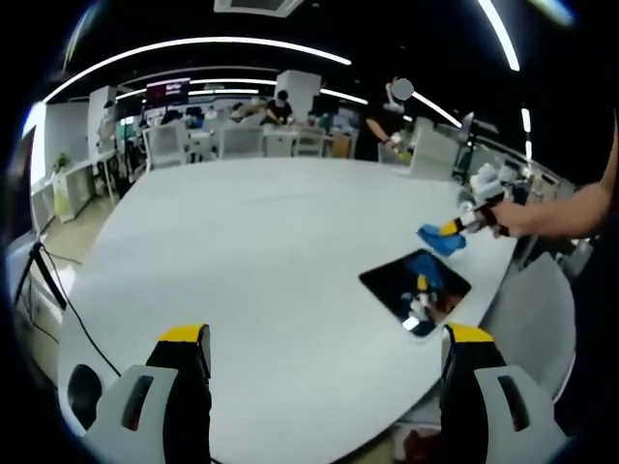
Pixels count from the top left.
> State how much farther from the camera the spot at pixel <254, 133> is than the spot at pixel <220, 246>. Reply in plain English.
Just about 153.7 cm.
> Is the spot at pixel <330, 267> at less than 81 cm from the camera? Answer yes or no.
Yes
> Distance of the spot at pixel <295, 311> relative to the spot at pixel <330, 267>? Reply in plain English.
Straight line: 12.0 cm.
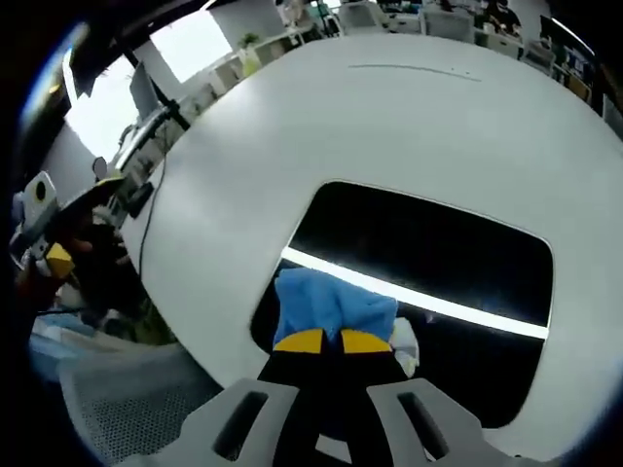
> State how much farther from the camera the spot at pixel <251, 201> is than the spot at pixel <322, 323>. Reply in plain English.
Just about 10.7 cm.
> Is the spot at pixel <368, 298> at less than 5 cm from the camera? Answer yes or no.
No
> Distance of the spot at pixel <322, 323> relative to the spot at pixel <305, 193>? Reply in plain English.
Straight line: 12.8 cm.
